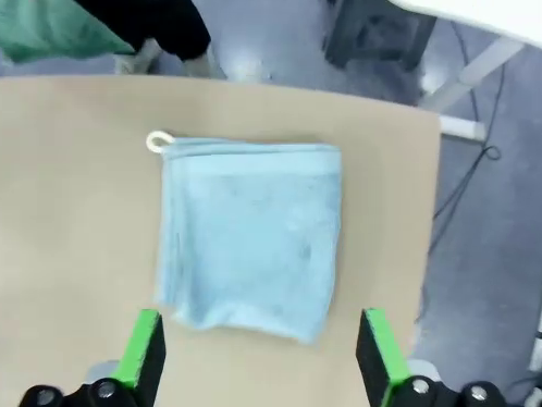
Prompt: pixel [395, 169] vs pixel [341, 21], which is further away
Response: pixel [341, 21]

Prompt: pixel [505, 179] vs the blue-grey towel seen at [253, 237], which is further away
Response: pixel [505, 179]

Prompt: pixel [507, 294] vs pixel [88, 303], which is further away
Response: pixel [507, 294]

Prompt: From this vantage point, how far off is pixel [341, 168]? Use inches. Digits only.
Response: 15

Prompt: what depth is pixel [245, 171] at
Use inches. Digits only.
Response: 15

Prompt: Tell me the distance between the blue-grey towel seen at [253, 237] and pixel [341, 21]. Use inches. Digits only.
Response: 35

Prompt: How distant is pixel [245, 171] from pixel [507, 294]? Use inches. Digits only.
Response: 50

